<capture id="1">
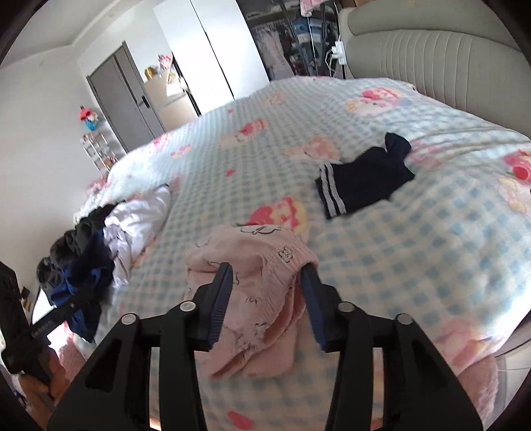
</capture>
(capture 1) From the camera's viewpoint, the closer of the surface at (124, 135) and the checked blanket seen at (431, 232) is the checked blanket seen at (431, 232).
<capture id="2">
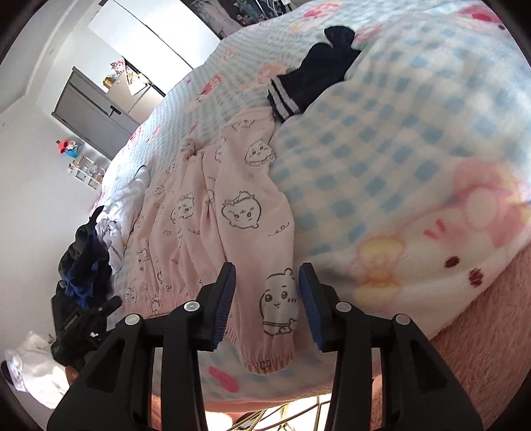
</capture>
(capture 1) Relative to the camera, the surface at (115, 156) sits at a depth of 226.2 cm.
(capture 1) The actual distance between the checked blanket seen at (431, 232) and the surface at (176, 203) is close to 58.9 cm.
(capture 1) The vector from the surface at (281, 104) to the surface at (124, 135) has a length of 272.8 cm.
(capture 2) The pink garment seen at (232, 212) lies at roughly 19.0 cm from the camera.
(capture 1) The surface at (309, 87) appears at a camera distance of 83.9 cm.
